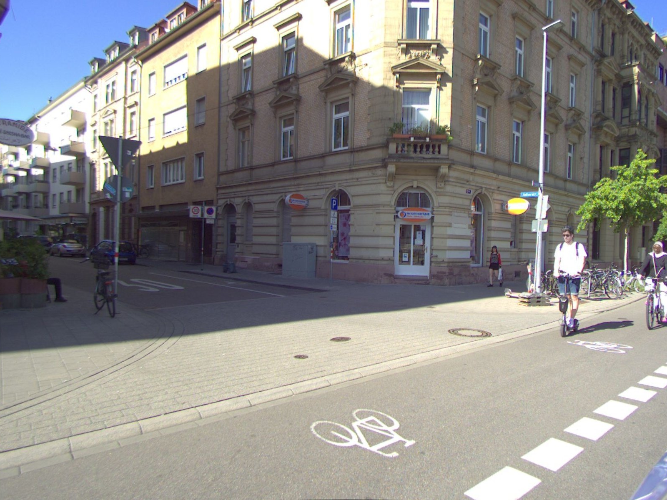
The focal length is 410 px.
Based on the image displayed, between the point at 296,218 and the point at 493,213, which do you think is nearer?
the point at 493,213

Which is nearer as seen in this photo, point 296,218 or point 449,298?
point 449,298

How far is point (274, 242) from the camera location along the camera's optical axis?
20.4 meters

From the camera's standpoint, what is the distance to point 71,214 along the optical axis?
3796cm

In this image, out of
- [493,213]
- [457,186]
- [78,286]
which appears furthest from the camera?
[493,213]

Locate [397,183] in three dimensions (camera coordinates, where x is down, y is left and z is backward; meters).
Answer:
(-2.47, -2.50, -15.88)

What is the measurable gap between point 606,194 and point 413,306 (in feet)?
48.1

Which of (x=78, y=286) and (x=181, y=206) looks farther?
(x=181, y=206)

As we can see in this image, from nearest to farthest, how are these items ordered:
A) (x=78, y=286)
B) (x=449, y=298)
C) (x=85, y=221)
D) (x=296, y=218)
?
1. (x=449, y=298)
2. (x=78, y=286)
3. (x=296, y=218)
4. (x=85, y=221)

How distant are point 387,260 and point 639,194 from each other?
41.4 ft

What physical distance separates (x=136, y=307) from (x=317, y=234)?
9259 mm

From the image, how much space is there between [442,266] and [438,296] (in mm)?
3331

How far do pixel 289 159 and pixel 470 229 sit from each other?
8824 millimetres

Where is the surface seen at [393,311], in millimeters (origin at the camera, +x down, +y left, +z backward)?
(1406, -1437, -9817)

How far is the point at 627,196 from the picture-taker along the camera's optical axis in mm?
18034

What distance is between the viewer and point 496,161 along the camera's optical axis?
58.3ft

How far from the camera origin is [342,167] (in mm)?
17113

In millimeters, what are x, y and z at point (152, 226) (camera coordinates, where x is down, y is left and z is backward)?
(-1583, 12748, -29760)

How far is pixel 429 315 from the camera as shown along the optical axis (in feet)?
30.6

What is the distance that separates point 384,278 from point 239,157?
38.0 feet

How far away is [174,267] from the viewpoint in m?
23.4

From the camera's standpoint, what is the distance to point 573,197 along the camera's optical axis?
22.4m

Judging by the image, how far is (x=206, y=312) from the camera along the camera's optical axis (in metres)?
9.33
